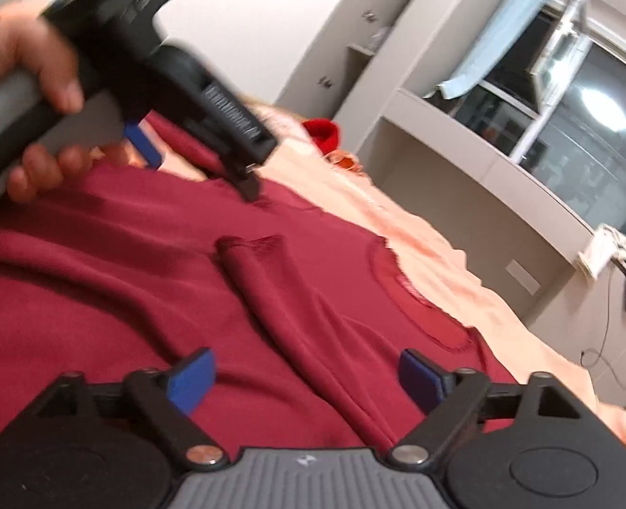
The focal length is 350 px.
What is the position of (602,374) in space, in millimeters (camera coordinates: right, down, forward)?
(1466, 578, 1233)

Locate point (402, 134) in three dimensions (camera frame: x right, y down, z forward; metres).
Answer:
(0.614, -0.826, 2.251)

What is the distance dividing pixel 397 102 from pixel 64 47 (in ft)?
6.758

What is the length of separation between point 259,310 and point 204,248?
0.219 ft

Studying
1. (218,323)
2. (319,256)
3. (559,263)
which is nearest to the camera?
(218,323)

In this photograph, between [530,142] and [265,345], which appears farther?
[530,142]

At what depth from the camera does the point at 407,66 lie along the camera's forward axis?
1858mm

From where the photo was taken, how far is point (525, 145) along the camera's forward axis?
207.1 centimetres

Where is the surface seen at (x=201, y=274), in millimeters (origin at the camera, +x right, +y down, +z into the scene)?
(-73, 13, 220)

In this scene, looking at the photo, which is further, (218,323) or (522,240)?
(522,240)

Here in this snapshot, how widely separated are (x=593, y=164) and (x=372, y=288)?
265.4 centimetres

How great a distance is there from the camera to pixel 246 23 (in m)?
1.640

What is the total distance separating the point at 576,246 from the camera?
1370 mm

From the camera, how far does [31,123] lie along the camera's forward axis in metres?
0.132

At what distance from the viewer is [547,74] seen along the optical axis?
1.656 m

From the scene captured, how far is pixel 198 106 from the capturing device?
6.24 inches

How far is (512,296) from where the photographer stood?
2016 mm

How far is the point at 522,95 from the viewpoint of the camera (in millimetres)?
2037

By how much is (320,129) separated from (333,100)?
3.995 ft

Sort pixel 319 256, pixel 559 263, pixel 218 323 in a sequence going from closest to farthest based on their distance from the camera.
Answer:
pixel 218 323, pixel 319 256, pixel 559 263

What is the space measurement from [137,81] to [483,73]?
8.042ft

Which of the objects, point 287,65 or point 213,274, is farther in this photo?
point 287,65

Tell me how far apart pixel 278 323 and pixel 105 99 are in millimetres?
170
